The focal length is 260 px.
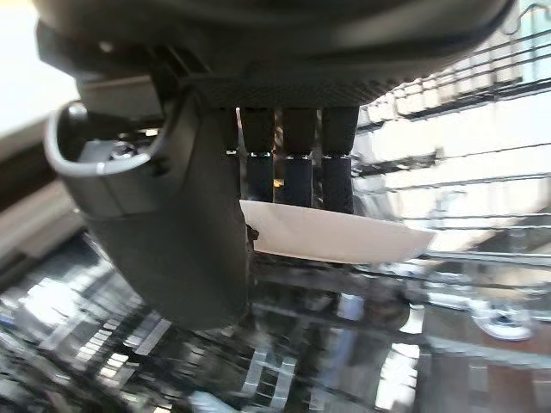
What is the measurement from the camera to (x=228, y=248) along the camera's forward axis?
68 millimetres

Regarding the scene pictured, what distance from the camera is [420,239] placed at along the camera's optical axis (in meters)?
0.11

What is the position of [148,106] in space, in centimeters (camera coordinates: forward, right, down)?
(4.9, -2.3, -2.0)

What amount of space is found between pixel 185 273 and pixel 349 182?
0.09 m

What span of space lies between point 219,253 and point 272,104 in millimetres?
43

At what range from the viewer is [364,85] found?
0.06 metres

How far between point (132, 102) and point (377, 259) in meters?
0.10

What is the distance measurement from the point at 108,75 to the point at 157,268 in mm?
40

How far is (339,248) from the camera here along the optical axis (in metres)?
0.10

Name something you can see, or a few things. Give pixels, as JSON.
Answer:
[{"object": "white plate", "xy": [336, 237]}]

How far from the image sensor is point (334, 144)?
11.2cm

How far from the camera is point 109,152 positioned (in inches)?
1.90

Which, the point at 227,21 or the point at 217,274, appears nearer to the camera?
the point at 227,21

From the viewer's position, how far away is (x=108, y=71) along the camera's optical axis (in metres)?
0.05

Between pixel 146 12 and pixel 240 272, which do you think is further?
pixel 240 272

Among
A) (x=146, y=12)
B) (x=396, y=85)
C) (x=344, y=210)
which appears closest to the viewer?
(x=146, y=12)

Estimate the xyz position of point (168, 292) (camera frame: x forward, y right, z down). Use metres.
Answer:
(0.066, -0.027, 0.019)

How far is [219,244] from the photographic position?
0.214ft
